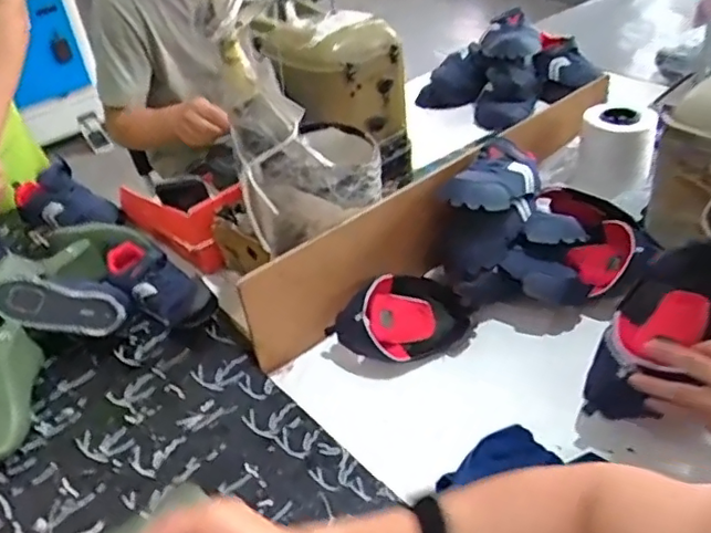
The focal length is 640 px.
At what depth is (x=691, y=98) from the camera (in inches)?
33.56

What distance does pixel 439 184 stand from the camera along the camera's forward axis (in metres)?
0.877

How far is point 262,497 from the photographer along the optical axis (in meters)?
0.710

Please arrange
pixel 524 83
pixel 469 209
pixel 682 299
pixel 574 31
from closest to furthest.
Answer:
pixel 682 299, pixel 469 209, pixel 524 83, pixel 574 31

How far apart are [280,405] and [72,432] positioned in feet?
0.883

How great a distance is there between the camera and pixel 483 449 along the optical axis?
2.423 ft

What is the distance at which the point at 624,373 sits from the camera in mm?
697

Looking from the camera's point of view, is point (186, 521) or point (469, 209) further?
point (469, 209)

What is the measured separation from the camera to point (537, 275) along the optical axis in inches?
35.59

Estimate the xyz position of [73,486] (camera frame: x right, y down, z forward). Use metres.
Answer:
(-0.329, 0.256, 0.741)

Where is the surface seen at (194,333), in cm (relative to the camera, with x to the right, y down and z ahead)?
(-23.8, 9.9, 93.8)

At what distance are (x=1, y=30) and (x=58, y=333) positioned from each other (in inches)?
24.04

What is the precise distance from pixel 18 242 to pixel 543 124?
0.966 m

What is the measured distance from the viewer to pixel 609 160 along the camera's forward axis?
3.649 ft

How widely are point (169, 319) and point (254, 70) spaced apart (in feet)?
1.326

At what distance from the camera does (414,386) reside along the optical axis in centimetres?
88.1

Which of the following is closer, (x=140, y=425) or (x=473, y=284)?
(x=140, y=425)

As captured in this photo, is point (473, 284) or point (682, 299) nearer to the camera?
point (682, 299)

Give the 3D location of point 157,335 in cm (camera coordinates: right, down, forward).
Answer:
(-29.3, 10.2, 93.9)

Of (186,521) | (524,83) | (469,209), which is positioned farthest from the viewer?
(524,83)

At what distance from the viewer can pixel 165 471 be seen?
0.744 m

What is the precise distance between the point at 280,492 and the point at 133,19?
1100 mm

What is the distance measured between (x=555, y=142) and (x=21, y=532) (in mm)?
999
